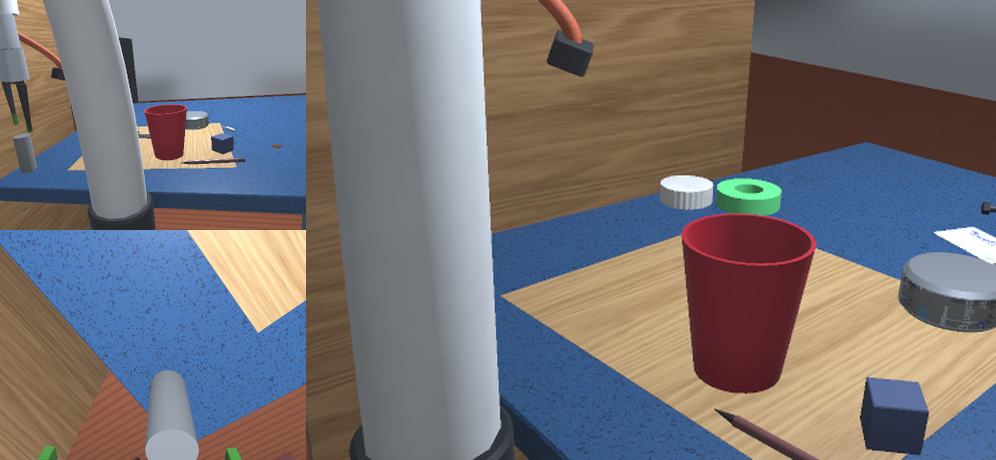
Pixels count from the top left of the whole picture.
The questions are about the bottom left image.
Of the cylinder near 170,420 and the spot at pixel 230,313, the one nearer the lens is the cylinder near 170,420.
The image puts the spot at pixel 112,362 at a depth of 0.192m.
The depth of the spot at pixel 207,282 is 0.166m.
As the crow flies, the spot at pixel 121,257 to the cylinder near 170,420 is 0.122m.
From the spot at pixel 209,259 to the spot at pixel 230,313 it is 0.046m.
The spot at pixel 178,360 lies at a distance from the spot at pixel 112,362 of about 0.060m.
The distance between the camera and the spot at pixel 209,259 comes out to 0.159m.
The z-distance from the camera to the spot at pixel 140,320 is 0.178m.
